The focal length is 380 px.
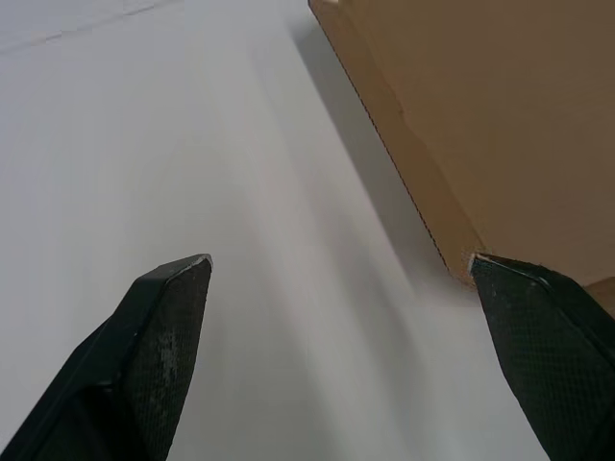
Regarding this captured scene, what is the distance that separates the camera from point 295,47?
23.3cm

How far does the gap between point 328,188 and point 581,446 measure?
14.2cm

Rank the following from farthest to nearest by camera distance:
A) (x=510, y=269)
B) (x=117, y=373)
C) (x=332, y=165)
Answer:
(x=332, y=165) → (x=510, y=269) → (x=117, y=373)

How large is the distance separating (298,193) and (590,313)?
0.139 meters

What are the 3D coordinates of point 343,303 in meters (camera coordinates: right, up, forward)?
(0.015, -0.031, 0.163)

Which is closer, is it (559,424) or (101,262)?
(559,424)

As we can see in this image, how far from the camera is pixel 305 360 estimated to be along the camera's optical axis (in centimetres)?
15.4

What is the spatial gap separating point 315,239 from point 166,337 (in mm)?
112

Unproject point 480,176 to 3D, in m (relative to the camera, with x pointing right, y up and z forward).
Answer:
(0.085, 0.028, 0.184)

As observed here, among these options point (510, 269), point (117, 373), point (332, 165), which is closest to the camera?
point (117, 373)

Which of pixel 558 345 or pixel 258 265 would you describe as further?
pixel 258 265

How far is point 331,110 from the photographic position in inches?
8.24

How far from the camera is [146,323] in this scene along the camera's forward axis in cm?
6.3

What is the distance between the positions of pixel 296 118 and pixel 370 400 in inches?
5.75

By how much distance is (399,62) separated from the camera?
219 mm

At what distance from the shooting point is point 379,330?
15.7 cm

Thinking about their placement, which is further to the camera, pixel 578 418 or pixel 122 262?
pixel 122 262

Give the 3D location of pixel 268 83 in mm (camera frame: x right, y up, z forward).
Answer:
(-23, 88, 221)

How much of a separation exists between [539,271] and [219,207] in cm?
14.6

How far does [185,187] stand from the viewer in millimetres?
195

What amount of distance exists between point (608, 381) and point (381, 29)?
22.9 centimetres

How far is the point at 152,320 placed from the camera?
0.211ft

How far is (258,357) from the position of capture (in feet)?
0.506
